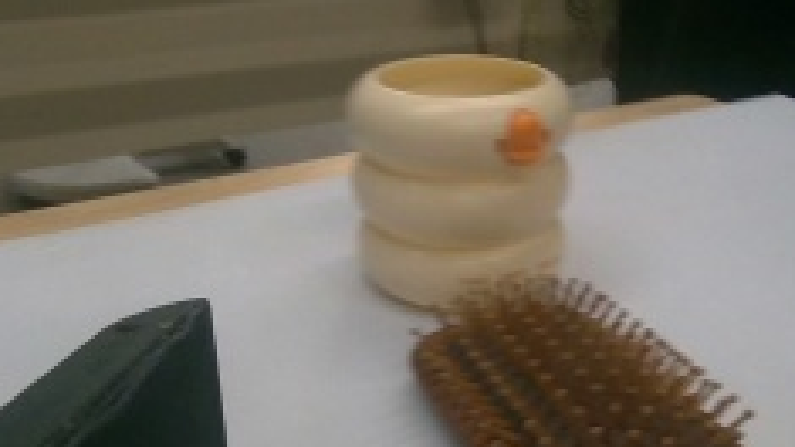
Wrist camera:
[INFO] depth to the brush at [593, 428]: 23.2 cm.
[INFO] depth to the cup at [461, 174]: 30.5 cm.
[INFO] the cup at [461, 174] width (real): 9.5 cm.
